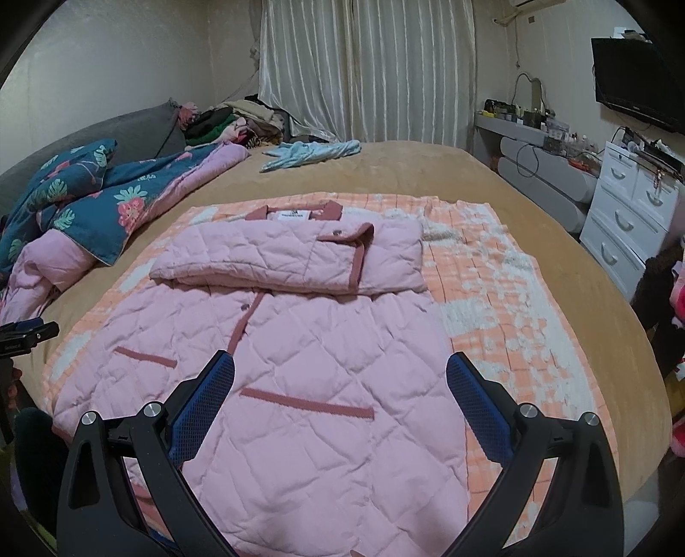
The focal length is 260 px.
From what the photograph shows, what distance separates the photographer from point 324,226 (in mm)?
451

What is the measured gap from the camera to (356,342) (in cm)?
30.8

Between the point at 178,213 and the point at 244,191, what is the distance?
0.890 feet

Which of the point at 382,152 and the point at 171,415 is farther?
the point at 382,152

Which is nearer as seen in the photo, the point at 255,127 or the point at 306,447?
the point at 306,447

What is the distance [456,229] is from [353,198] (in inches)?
11.88

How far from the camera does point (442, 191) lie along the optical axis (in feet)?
2.515

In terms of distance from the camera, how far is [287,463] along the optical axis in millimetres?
188

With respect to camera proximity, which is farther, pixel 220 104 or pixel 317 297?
pixel 220 104

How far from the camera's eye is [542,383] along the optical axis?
24.5 centimetres

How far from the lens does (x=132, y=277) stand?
1.708ft

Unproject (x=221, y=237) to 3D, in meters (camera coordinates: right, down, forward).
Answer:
(-0.229, -0.085, 0.466)

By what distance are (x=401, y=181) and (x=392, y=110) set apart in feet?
6.539

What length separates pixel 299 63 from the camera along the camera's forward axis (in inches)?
77.58

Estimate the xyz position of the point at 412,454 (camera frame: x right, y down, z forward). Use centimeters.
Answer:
(6.5, 15.6, 19.2)

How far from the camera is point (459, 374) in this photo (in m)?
0.094

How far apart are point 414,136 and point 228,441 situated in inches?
114.40
